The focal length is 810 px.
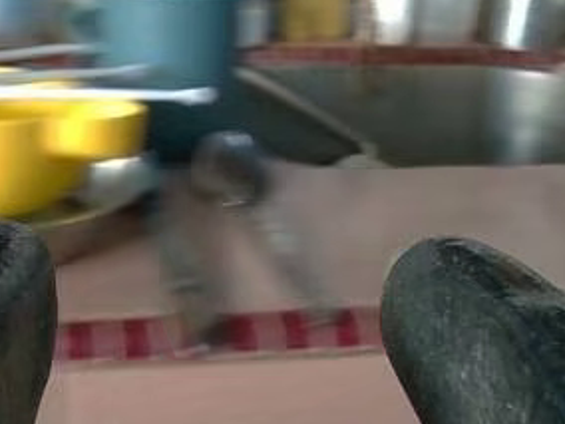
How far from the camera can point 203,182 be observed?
42.0 centimetres

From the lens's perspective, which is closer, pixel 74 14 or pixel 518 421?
pixel 518 421

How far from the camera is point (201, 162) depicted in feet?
1.39

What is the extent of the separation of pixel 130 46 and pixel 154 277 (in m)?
0.15

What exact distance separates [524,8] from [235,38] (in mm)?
494

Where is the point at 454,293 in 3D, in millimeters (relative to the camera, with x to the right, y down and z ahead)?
(19, 9, 93)

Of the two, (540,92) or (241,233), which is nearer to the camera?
(241,233)

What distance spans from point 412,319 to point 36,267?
0.05m

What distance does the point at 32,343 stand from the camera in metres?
0.09

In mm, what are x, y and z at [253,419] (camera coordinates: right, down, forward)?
(-12, 79, 309)

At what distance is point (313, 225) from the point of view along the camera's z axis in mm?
390

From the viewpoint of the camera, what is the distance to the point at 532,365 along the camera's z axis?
2.99 inches

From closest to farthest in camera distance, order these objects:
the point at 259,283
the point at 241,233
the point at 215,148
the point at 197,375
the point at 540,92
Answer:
the point at 197,375 → the point at 259,283 → the point at 241,233 → the point at 215,148 → the point at 540,92

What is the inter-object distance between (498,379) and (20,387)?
0.05 m

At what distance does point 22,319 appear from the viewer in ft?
0.27

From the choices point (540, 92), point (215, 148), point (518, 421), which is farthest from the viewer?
point (540, 92)

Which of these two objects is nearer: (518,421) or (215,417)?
(518,421)

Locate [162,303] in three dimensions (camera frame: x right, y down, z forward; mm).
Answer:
(-47, 35, 309)

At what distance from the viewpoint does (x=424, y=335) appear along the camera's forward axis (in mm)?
99

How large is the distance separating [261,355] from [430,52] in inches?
23.12

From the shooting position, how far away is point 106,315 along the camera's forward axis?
0.30m

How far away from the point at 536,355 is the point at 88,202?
275 millimetres

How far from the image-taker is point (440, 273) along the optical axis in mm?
98
